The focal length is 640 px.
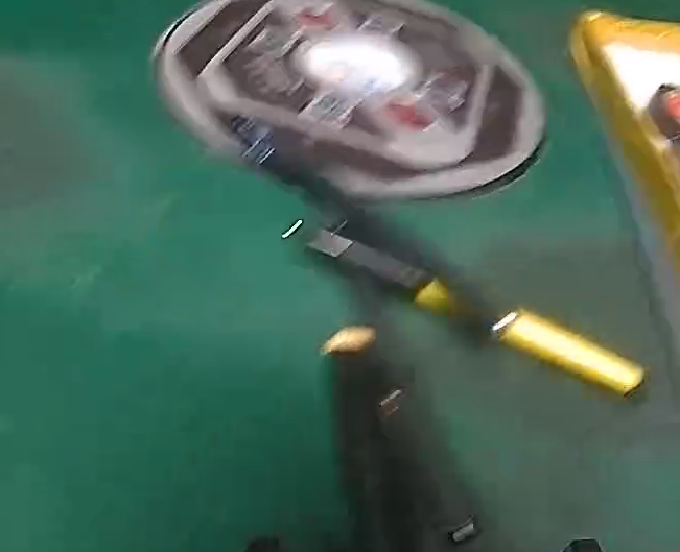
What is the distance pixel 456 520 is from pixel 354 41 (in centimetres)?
25.0

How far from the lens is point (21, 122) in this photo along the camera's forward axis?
9.81 inches

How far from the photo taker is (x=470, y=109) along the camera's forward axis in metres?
0.304

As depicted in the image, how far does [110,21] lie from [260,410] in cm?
23.9

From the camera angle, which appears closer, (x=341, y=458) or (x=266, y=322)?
(x=341, y=458)

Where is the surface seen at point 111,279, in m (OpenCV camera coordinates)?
(-0.076, -0.001, 0.206)

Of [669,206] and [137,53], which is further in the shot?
[137,53]

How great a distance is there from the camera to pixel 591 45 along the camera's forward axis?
32.5 cm

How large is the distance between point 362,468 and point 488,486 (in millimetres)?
39

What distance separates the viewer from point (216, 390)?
186 millimetres

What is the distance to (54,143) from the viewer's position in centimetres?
24.3

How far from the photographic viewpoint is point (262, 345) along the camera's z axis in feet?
0.653

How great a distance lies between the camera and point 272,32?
31.8 centimetres

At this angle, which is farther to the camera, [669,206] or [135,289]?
[669,206]

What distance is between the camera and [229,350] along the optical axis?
0.196m

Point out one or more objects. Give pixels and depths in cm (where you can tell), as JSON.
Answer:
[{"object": "yellow-rimmed white tray", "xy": [652, 103]}, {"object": "black-and-yellow pen", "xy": [495, 322], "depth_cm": 21.6}]

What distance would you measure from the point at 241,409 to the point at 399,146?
141 mm

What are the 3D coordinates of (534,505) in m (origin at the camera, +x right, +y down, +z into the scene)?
(0.059, 0.069, 0.179)
